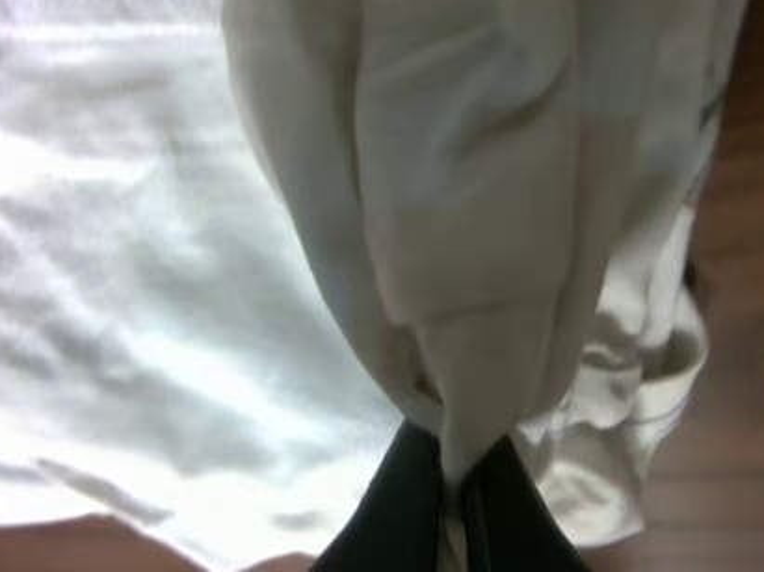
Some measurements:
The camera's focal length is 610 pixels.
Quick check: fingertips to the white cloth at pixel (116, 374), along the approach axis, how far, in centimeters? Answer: 3.8 centimeters.
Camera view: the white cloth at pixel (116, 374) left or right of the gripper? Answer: Left for the white cloth at pixel (116, 374).
